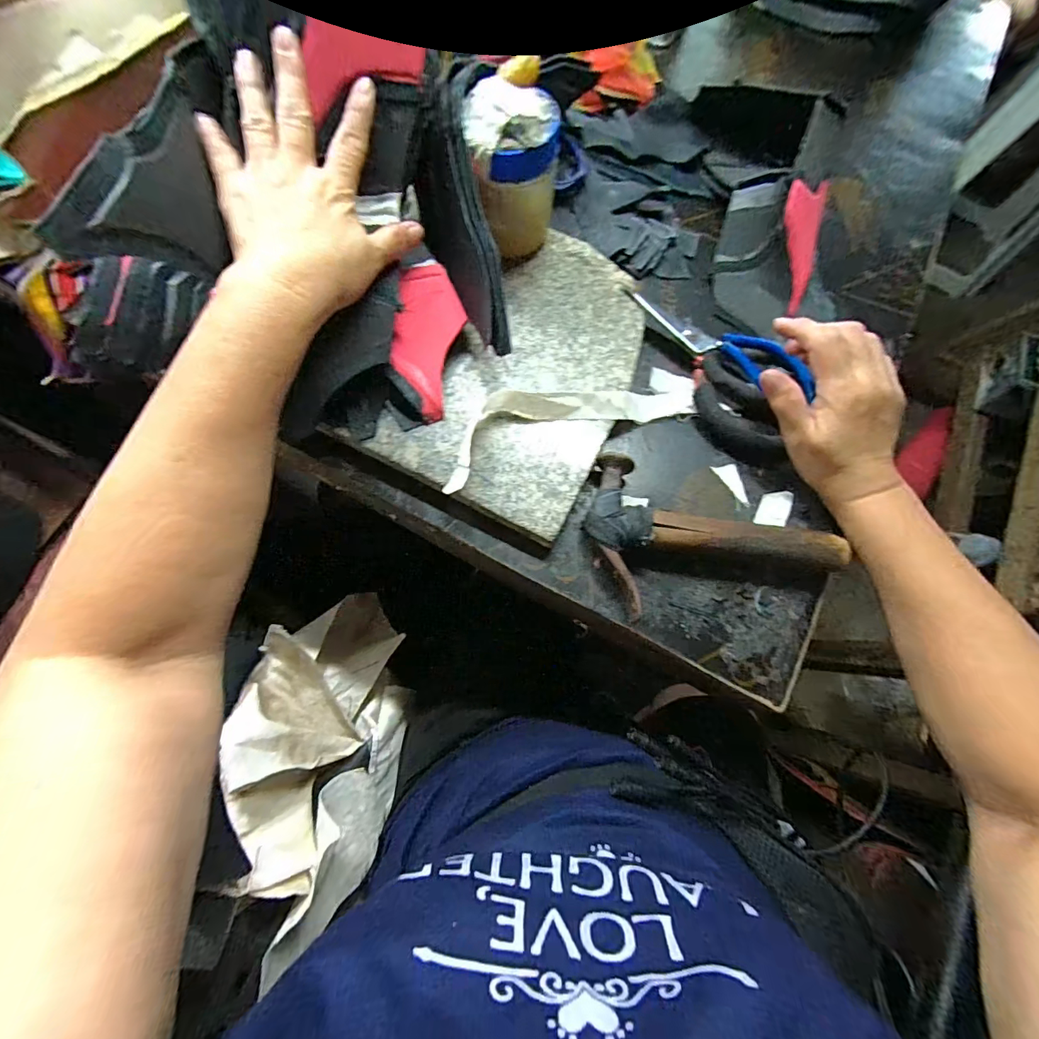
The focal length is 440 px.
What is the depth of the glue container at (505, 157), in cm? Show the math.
Opposite edges: (488, 76), (537, 252)
Actual span ≈ 14.5 cm
Span in pixels = √((537 − 488)² + (252 − 76)²) = 183 px
Distance from the camera = focal length × actual span ÷ span in pixels = 440 × 14.5 ÷ 183 = 34.9 cm
